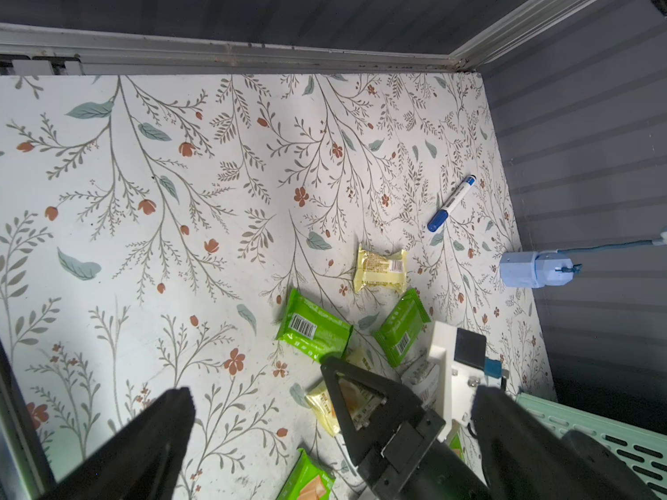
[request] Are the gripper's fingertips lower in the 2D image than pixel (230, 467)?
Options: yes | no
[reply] no
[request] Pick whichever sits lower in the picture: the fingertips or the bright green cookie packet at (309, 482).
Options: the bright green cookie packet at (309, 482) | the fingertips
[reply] the bright green cookie packet at (309, 482)
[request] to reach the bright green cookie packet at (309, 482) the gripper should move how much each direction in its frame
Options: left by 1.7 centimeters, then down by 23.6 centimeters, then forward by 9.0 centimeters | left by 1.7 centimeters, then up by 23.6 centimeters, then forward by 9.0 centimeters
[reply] left by 1.7 centimeters, then down by 23.6 centimeters, then forward by 9.0 centimeters
